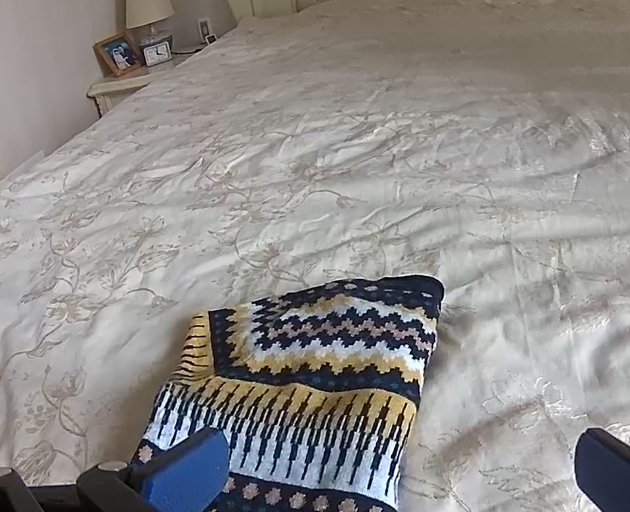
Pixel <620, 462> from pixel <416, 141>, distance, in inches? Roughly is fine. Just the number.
28
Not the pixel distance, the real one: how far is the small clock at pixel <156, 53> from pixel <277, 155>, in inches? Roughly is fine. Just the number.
52
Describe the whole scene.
A folded knit garment with a navy, yellow, white and pink geometric pattern lies on a bed with a pale floral bedspread. Two gripper fingers reach in from the bottom edge of the view. In the far corner, a bedside table holds a lamp, a framed photo and a small clock.
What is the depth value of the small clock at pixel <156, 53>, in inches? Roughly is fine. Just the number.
73
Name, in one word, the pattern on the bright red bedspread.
Floral, though the bedspread is cream rather than red.
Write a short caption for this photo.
Folded patterned knit on a bed
